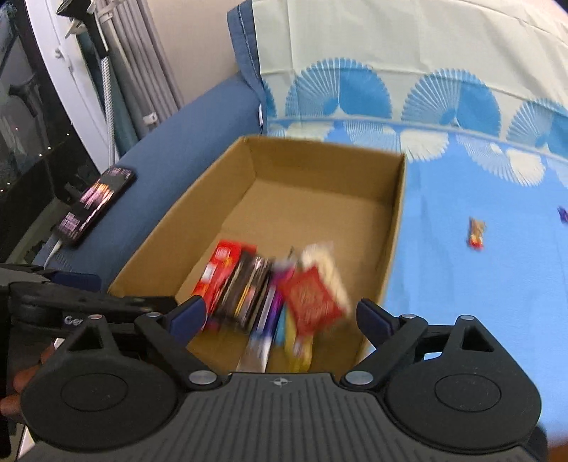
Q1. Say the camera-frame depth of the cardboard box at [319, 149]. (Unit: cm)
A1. 39.6 centimetres

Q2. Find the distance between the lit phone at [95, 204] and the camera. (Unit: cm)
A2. 32.1 centimetres

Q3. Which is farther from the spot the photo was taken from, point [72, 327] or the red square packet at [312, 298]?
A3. The red square packet at [312, 298]

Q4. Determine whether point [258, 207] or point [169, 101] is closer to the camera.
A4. Point [258, 207]

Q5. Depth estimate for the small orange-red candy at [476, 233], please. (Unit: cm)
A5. 35.8 centimetres

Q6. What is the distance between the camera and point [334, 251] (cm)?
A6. 37.5 centimetres

